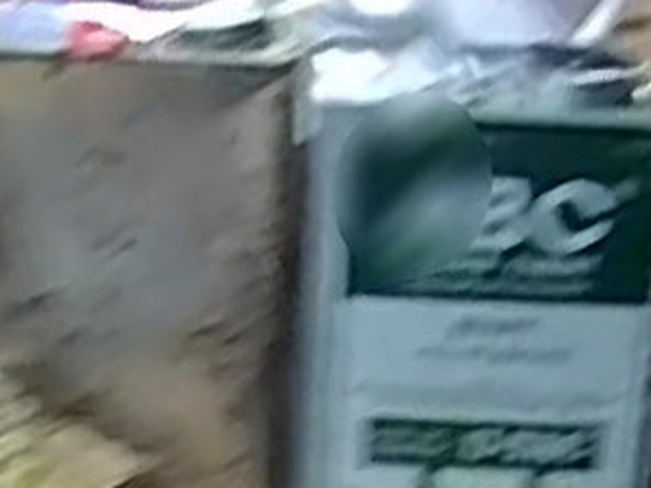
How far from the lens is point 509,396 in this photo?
2.173ft

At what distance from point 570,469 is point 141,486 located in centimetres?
20.6

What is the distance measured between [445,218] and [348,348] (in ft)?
0.230

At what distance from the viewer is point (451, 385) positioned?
26.07 inches

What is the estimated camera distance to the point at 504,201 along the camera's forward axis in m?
0.633

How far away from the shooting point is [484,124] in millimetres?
626

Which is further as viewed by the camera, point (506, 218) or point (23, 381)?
point (23, 381)

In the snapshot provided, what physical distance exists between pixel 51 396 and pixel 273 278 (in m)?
0.118

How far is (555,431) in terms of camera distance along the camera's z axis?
0.667m

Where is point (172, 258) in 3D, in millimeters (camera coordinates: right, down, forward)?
(-69, 6, 694)

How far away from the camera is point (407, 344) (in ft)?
2.150

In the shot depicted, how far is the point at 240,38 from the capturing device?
0.717 metres

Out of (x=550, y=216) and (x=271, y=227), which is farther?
(x=271, y=227)

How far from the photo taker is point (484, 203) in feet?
2.081

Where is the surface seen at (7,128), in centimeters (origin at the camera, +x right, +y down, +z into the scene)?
(-13.9, -5.0, 67.7)

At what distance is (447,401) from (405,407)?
18mm

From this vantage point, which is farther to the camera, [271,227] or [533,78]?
[271,227]

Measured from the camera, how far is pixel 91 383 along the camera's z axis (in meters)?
0.706

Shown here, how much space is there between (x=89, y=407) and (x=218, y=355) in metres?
0.065

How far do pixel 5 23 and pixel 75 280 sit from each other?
0.130m

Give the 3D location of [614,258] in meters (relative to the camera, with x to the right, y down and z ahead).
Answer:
(0.119, 0.006, 0.646)
